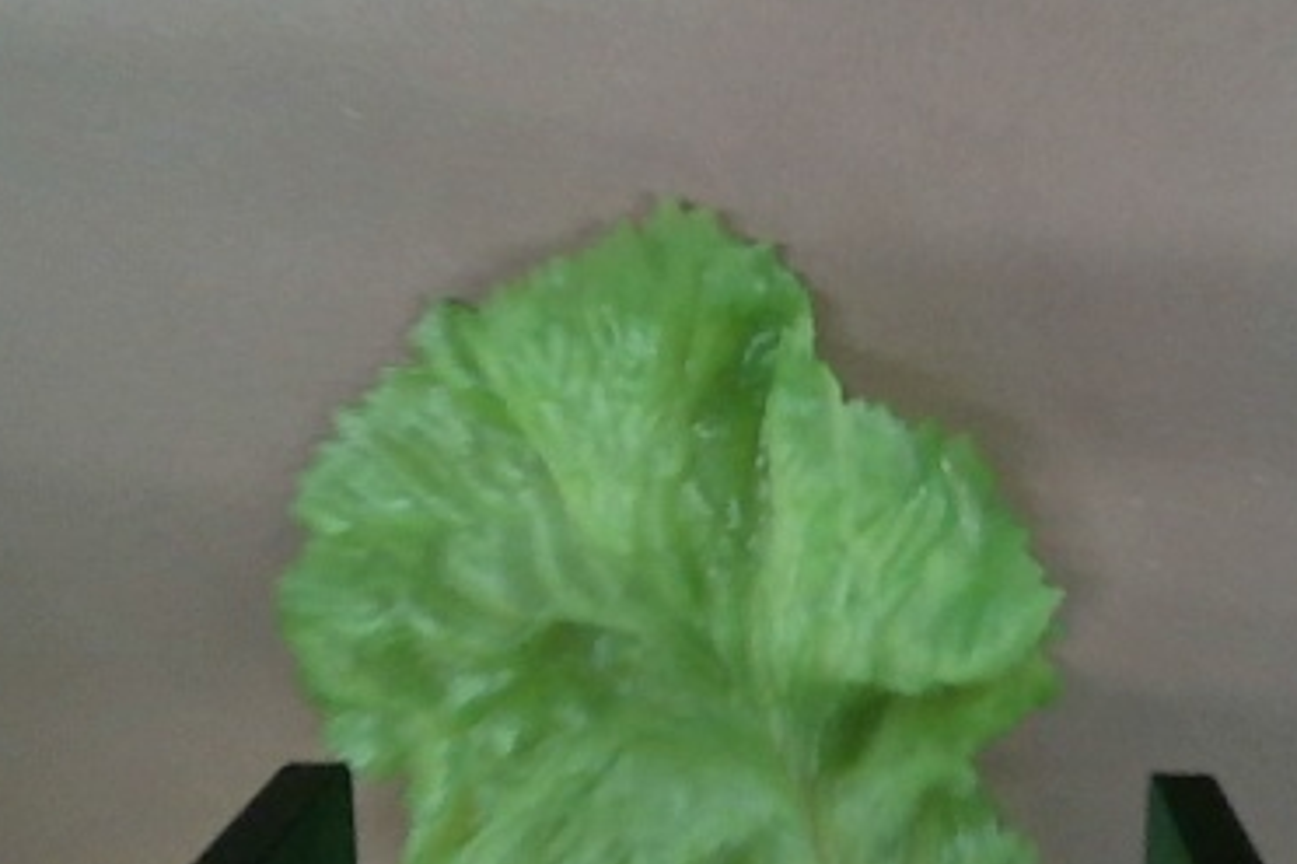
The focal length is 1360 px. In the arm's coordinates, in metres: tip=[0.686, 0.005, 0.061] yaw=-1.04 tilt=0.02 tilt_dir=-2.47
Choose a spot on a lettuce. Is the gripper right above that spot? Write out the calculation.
Lettuce: pixel (683, 627)
Spot straight below the gripper: (778, 651)
Gap right in the image ~ -0.015 m
Gap up in the image ~ 0.003 m
Image right, in the arm's axes = (cos(yaw), sin(yaw)) = (cos(-1.04), sin(-1.04)) = (0.506, -0.862)
Image up, in the arm's axes = (-sin(yaw), cos(yaw)) = (0.862, 0.506)
Move = gap right * image right + gap up * image up = -0.015 * (0.506, -0.862) + 0.003 * (0.862, 0.506) = (-0.005, 0.014) m
Target = tip + move = (0.686, 0.005) + (-0.005, 0.014) = (0.681, 0.019) m
Length of the move = sqrt((-0.005)**2 + 0.014**2) = 0.015 m
Lined up (within 0.02 m)? 0.015 < 0.02, so yes
